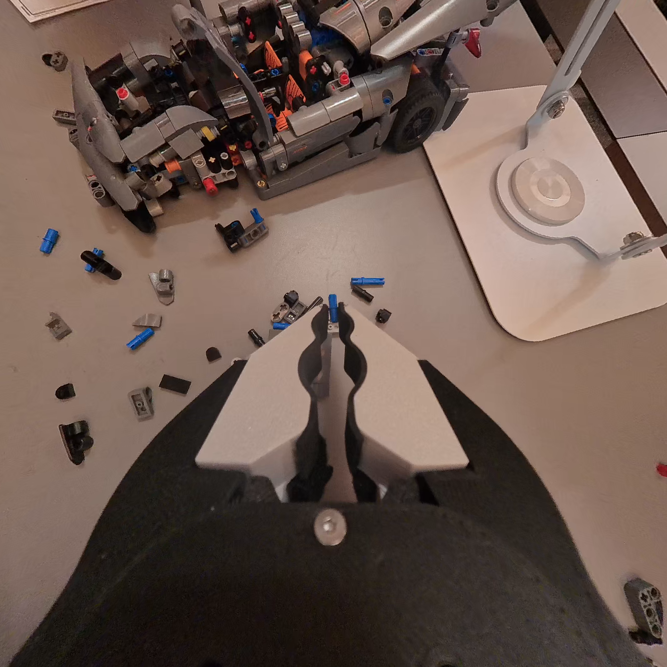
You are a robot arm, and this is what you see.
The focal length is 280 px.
* **the spot at pixel [41, 259] ↔ the grey lego car seen at [317, 119] distance:** 0.197 m.
* **the spot at pixel [27, 481] to the spot at pixel [14, 225] dist:** 0.160 m.
* **nearer of the grey lego car seen at [317, 119] and the spot at pixel [439, 85]:** The grey lego car seen at [317, 119].
